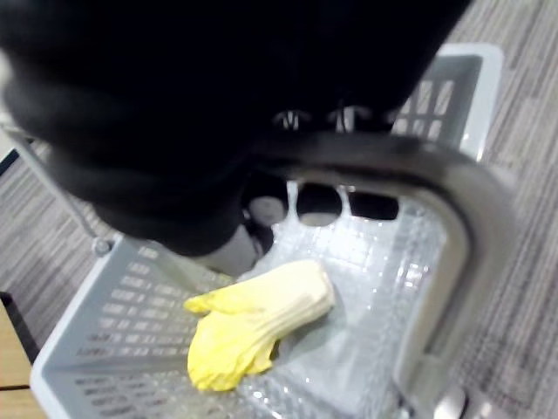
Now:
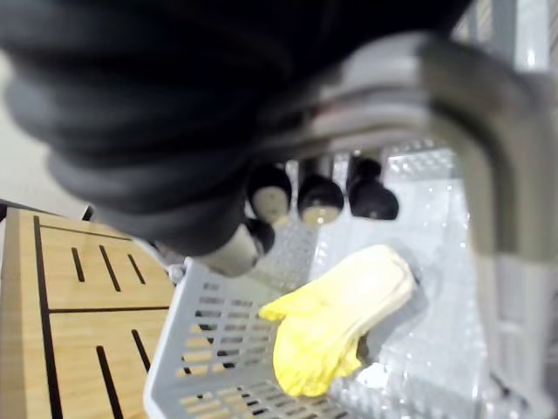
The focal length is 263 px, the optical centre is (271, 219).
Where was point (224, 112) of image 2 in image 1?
on the gripper
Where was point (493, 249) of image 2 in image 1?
on the gripper
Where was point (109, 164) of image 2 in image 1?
on the gripper
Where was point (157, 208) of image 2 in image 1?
on the gripper
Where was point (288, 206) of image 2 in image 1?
on the gripper
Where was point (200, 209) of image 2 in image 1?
on the gripper
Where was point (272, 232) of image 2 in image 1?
on the gripper
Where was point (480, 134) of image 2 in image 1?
on the gripper
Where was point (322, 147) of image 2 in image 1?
on the gripper
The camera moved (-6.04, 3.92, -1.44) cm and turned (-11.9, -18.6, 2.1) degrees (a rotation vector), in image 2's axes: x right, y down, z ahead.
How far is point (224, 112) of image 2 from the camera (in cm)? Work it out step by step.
Match in image 1: it moves with the camera, so can't triangulate
Depth ~ 5.7 cm
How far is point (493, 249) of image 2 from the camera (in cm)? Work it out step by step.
Match in image 1: it moves with the camera, so can't triangulate
Depth ~ 6.2 cm
